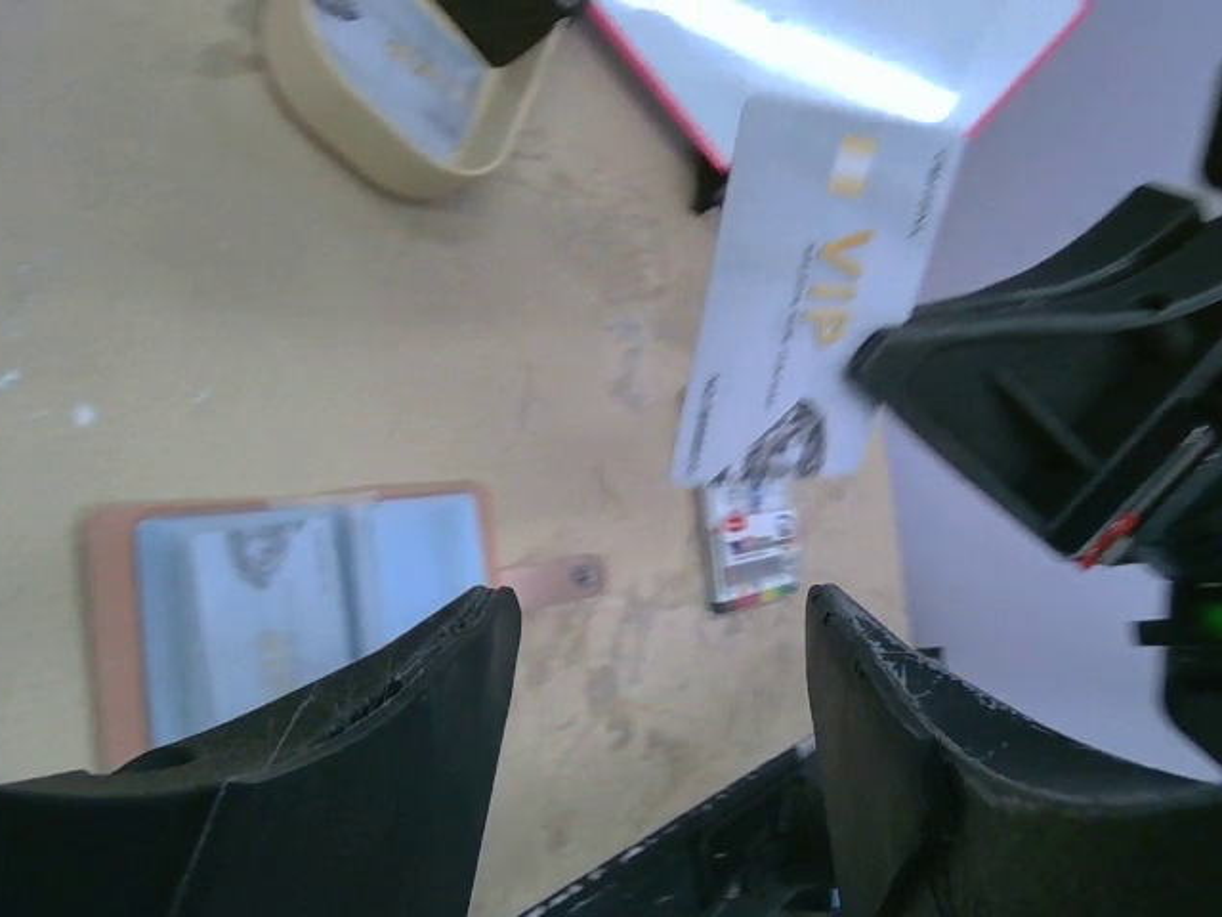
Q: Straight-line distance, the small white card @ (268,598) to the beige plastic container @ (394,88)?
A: about 232 mm
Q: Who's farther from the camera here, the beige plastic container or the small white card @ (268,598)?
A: the beige plastic container
